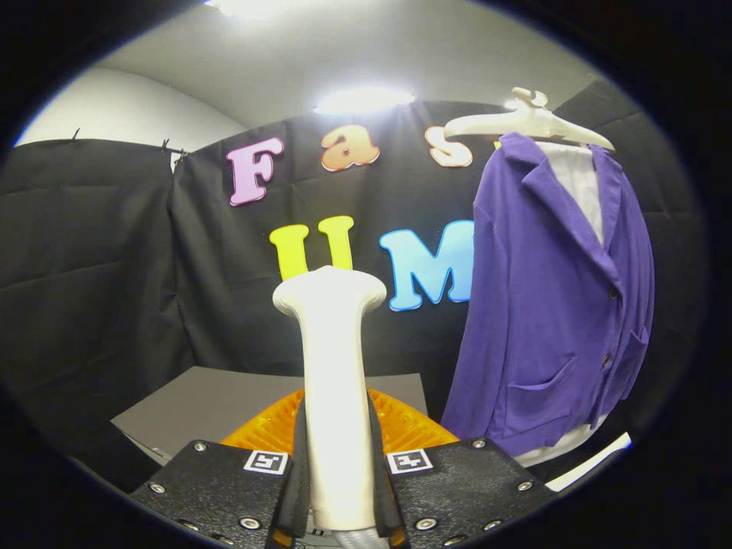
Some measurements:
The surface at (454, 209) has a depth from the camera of 32.7in.
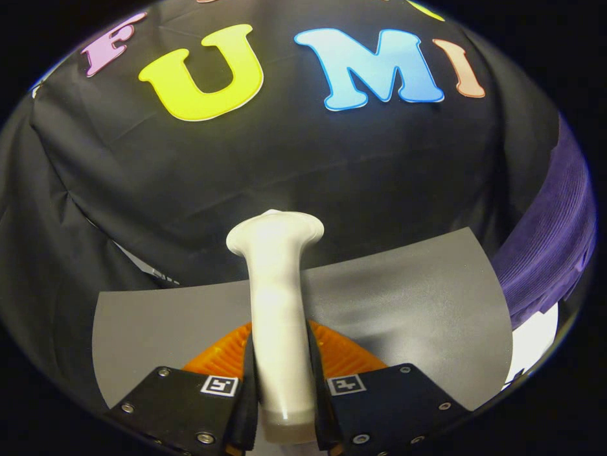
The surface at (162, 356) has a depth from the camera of 5.2in.
